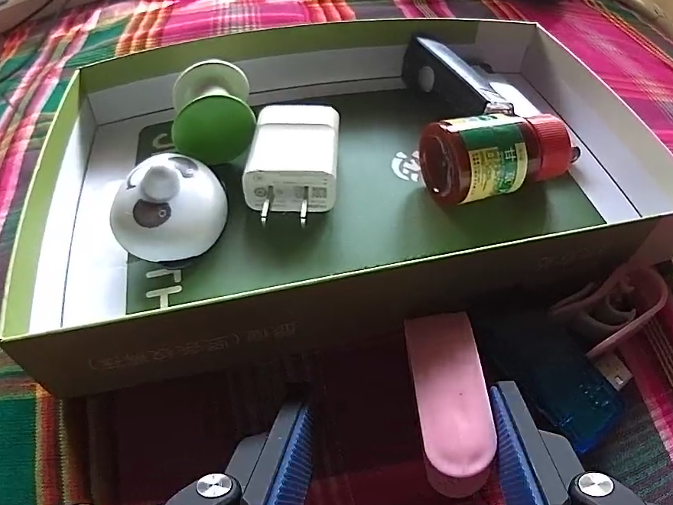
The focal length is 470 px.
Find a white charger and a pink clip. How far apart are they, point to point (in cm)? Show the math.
White charger: at (290, 167), depth ≈ 15.4 cm
Pink clip: at (623, 308), depth ≈ 15.0 cm
Gap across the image ≈ 12.4 cm
Depth gap = 15.4 - 15.0 = 0.4 cm
Straight-line distance = √(gap across the image² + depth gap²) = √(12.4² + 0.4²) = 12.4 cm
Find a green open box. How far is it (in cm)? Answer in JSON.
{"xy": [42, 243], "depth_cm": 12.0}
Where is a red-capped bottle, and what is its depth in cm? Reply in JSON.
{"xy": [489, 159], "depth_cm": 15.9}
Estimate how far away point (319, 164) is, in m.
0.16
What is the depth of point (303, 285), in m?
0.11
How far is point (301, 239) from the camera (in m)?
0.16
